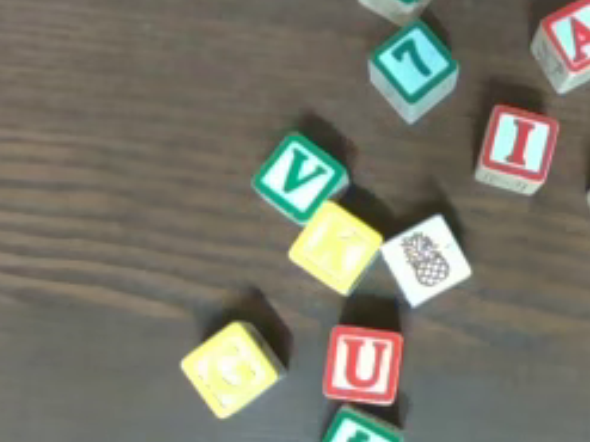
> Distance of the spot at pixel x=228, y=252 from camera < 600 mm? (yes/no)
Yes.
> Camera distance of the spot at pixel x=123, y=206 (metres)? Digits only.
0.382
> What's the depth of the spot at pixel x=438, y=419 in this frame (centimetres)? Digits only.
34.9
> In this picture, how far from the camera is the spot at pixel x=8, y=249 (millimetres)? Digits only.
386
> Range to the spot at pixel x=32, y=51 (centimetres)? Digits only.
39.9
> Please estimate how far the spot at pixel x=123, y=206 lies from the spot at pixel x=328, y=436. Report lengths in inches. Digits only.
5.7
